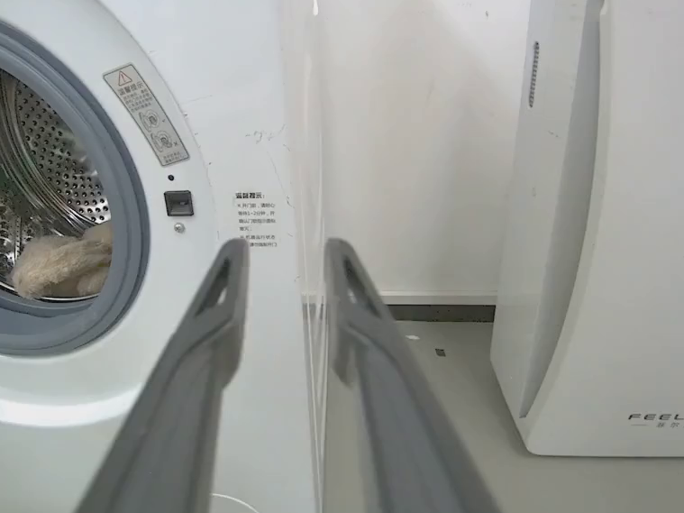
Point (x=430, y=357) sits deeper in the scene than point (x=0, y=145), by 38.0 cm.
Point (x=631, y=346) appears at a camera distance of 59.2 cm.
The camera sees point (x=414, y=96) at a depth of 80.3 cm.
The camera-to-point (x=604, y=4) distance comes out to 43.8 cm.
